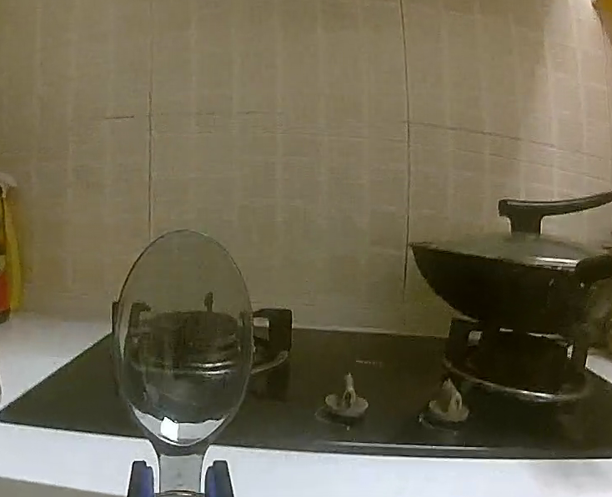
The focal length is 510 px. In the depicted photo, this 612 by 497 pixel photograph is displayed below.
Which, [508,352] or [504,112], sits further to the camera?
[504,112]

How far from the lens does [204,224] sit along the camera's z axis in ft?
2.88

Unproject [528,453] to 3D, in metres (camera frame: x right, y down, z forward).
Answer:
(0.205, 0.164, 0.399)

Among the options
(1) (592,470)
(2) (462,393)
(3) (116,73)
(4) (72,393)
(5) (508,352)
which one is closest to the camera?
(1) (592,470)

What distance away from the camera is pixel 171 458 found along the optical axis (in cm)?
10.6

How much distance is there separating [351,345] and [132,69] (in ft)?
1.98

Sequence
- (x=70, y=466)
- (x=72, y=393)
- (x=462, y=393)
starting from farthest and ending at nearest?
(x=462, y=393), (x=72, y=393), (x=70, y=466)

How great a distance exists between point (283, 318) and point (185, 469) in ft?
1.70

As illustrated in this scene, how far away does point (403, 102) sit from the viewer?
87.7cm

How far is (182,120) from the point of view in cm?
86.4

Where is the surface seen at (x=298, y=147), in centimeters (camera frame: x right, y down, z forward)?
(-0.9, -17.4, 87.5)

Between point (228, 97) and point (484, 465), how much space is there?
0.71 m

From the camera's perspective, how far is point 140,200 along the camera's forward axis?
0.87 meters

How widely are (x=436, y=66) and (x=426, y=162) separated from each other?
18.1cm

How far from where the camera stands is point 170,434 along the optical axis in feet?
0.36

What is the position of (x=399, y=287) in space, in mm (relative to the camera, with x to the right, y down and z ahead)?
(165, 63, 894)

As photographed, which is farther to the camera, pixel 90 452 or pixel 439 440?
pixel 439 440

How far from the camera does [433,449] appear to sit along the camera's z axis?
15.34 inches

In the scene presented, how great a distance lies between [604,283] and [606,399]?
0.512ft

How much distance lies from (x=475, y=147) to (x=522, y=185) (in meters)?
0.11

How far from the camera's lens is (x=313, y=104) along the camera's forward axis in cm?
87.2

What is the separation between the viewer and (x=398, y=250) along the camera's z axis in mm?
892

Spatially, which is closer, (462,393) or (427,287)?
(462,393)
